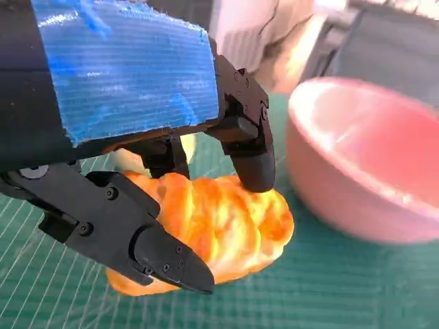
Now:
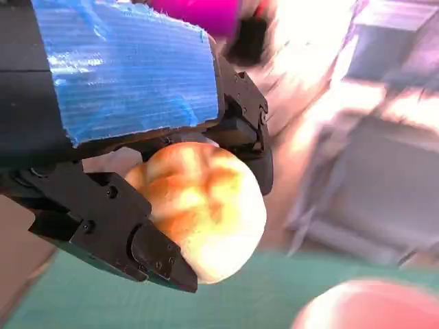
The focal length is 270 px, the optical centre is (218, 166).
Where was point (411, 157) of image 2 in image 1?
[424, 32]
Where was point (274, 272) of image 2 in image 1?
[283, 103]
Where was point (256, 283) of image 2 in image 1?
[269, 107]
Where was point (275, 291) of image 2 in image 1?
[284, 113]
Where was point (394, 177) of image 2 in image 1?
[401, 56]
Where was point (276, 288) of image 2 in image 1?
[285, 112]
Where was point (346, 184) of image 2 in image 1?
[353, 64]
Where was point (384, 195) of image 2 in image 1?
[388, 75]
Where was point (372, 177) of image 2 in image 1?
[380, 56]
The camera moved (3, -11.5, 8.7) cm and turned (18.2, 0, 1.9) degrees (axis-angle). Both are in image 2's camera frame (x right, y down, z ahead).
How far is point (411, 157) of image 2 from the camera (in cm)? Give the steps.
Match in image 1: (424, 32)
Lens distortion: small
With the camera's turn undone = (424, 32) rotated by (-18.2, 0, -1.9) degrees = (401, 121)
Disparity in y = 121 - 157 = -36 px
Pixels from centre = 121 - 166 = -45 px
Depth = (focal length * move down - pixels from centre * move ahead) / disparity = (270 * (-11.5) - (-45) * 8.7) / (-36) = (-3105 - (-391.5)) / (-36) = -2713.5 / (-36) = 75.4 cm
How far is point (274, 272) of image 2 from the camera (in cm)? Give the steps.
Match in image 1: (283, 103)
Lens distortion: small
With the camera's turn undone = (283, 103) rotated by (-18.2, 0, -1.9) degrees = (281, 188)
Disparity in y = 188 - 272 = -84 px
Pixels from centre = 188 - 166 = 22 px
Depth = (focal length * move down - pixels from centre * move ahead) / disparity = (270 * (-11.5) - 22 * 8.7) / (-84) = (-3105 - 191.4) / (-84) = -3296.4 / (-84) = 39.2 cm
